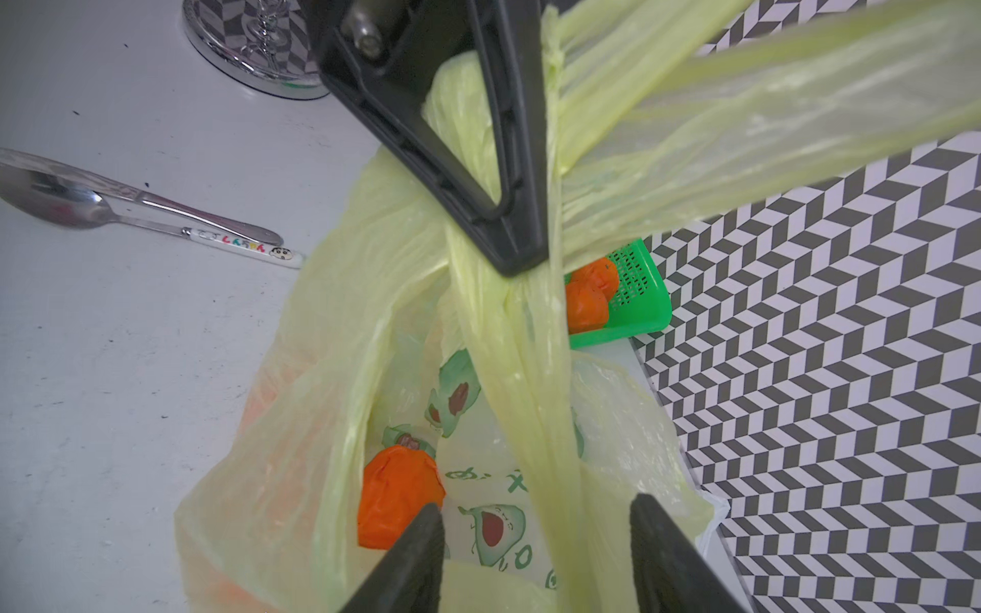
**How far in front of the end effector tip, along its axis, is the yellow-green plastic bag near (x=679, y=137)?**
Approx. 1.9cm.

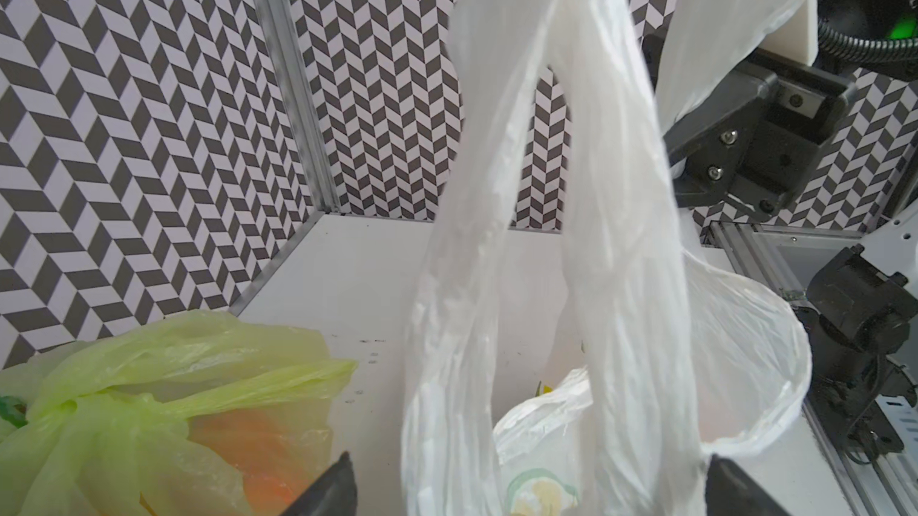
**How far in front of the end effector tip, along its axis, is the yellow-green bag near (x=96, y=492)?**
Approx. 7.7cm.

